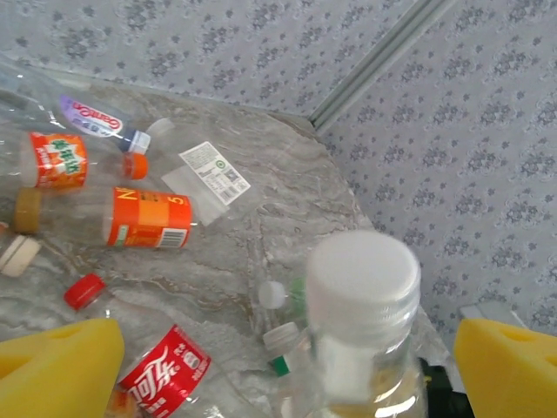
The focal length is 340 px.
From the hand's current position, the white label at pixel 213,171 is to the left.
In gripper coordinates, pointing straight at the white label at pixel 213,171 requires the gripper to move down.
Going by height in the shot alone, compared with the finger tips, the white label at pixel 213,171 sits higher.
